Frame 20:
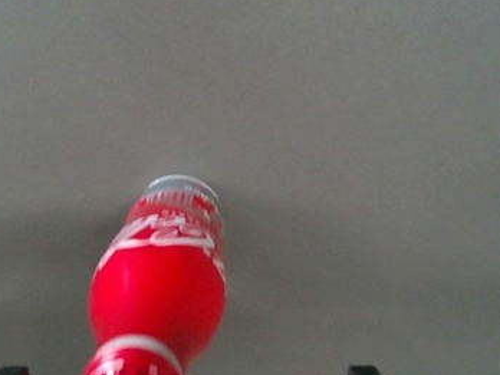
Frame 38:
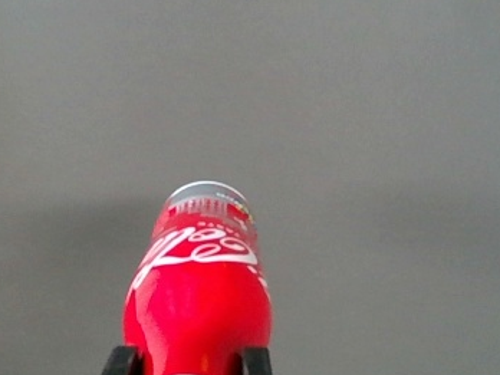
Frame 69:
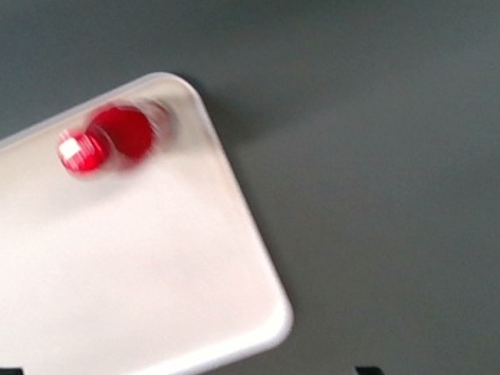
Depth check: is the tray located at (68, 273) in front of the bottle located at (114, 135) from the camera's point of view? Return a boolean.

False

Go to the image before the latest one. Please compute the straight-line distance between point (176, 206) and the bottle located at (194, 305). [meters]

0.071 m.

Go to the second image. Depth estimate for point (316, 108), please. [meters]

0.453 m.

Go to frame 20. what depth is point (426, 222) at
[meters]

0.299 m.

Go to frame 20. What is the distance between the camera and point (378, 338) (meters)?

0.312 m.

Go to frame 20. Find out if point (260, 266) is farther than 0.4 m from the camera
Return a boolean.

False

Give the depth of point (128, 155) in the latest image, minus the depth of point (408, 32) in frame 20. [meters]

0.144 m.

